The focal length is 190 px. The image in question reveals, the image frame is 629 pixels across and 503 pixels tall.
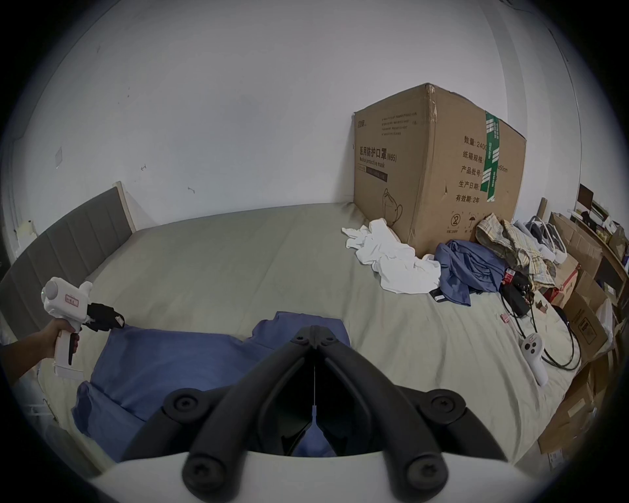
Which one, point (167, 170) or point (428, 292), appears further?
point (167, 170)

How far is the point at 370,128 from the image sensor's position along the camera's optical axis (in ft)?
2.050

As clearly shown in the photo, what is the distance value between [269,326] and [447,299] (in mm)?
405

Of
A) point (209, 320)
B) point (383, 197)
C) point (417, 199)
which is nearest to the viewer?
point (209, 320)

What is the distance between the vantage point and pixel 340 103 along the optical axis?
2.408ft

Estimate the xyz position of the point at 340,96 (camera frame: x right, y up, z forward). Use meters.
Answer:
(0.131, 0.780, 0.711)

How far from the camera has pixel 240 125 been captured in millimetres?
749

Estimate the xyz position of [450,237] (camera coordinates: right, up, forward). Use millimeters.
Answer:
(416, 43, 469)

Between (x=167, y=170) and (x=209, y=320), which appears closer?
(x=209, y=320)

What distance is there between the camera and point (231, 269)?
19.77 inches

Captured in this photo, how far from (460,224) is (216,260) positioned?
2.517 ft

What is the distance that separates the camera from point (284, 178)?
92.6cm

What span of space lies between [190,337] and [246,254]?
32.0 centimetres

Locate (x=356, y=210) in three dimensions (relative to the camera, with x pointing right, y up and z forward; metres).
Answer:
(0.209, 0.206, 0.889)

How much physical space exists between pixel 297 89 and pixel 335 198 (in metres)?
0.627

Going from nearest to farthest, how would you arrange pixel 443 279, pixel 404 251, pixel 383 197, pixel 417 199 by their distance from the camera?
pixel 443 279 → pixel 417 199 → pixel 404 251 → pixel 383 197

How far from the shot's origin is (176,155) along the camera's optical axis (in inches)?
30.00

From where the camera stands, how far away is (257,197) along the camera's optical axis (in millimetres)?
963

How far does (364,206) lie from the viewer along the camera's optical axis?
839 millimetres

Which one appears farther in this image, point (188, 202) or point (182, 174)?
point (188, 202)

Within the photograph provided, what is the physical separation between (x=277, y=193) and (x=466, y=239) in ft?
2.929

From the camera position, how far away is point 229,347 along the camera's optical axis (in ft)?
0.941

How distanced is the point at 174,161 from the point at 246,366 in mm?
1104
